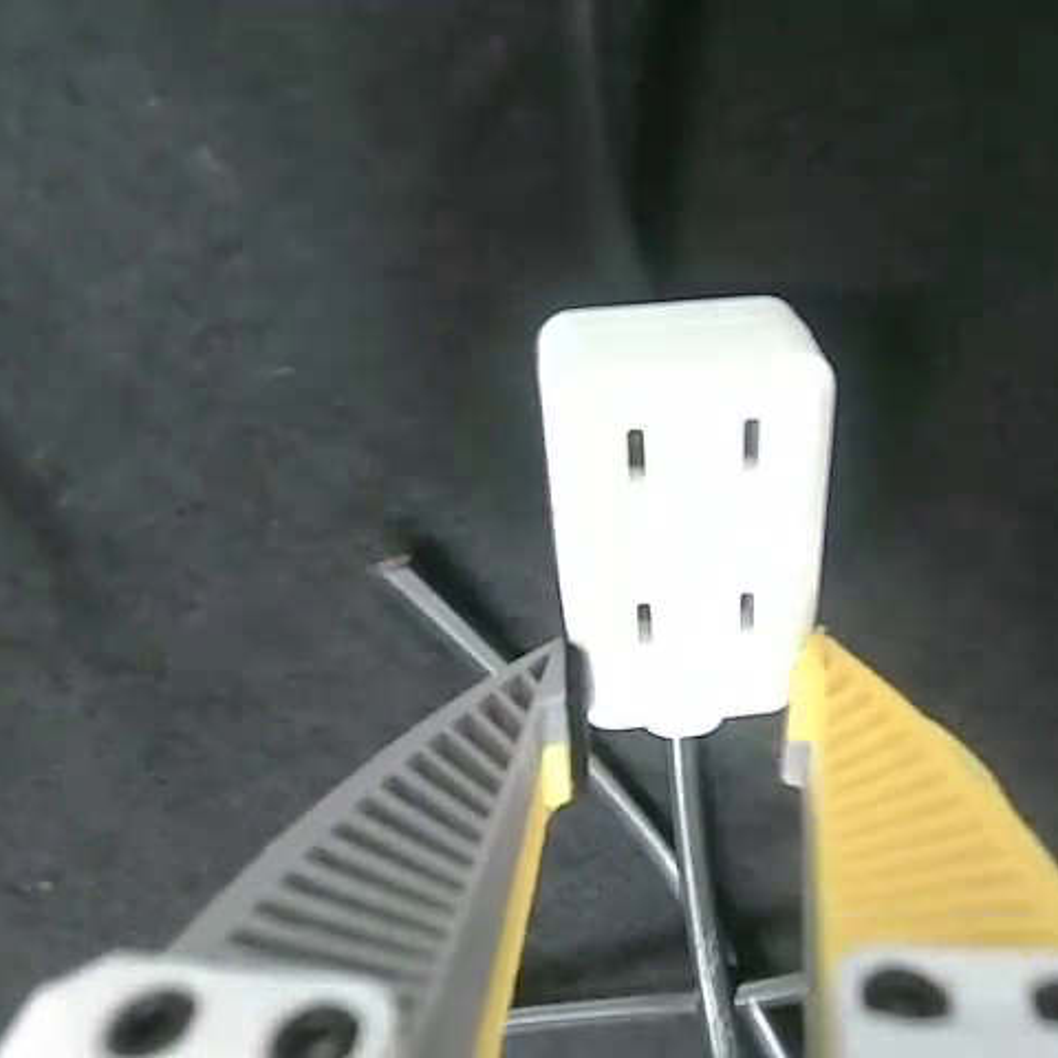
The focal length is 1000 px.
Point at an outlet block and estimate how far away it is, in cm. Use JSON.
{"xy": [686, 488], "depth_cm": 9.9}
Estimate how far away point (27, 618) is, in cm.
13.7
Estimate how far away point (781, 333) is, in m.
0.096
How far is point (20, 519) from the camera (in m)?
0.131
